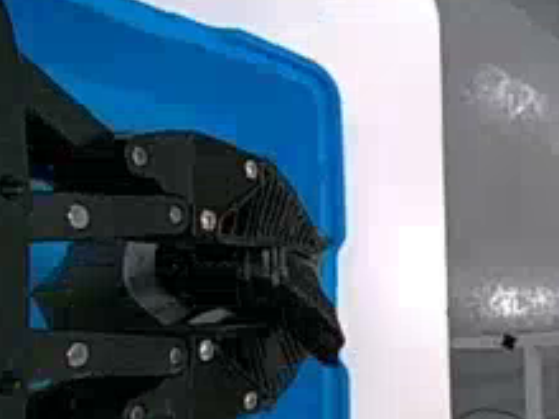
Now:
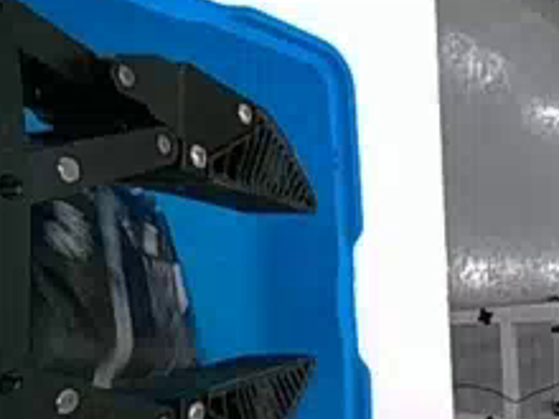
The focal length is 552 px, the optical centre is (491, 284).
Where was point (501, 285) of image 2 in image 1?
[531, 313]
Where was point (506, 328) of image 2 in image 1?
[530, 353]
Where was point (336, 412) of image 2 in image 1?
[315, 412]
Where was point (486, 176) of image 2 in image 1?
[517, 204]
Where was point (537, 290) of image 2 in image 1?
out of view
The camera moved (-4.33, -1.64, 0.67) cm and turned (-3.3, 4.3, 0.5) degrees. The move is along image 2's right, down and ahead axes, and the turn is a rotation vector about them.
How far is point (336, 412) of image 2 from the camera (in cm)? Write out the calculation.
In image 1: (315, 412)
Lens distortion: small
Without the rotation = (315, 412) rotated by (3.3, -4.3, -0.5) degrees = (272, 384)
Shift in x = 272 - 336 = -64 px
Pixels from centre = 272 - 491 = -219 px
Depth = (focal length * move right - pixels from centre * move ahead) / shift = (552 * (-4.33) - (-219) * 0.67) / (-64) = (-2390.16 - (-146.73)) / (-64) = -2243.43 / (-64) = 35.1 cm
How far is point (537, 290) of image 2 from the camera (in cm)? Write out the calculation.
In image 1: out of view, so can't triangulate
Depth by eye ~ 235.3 cm
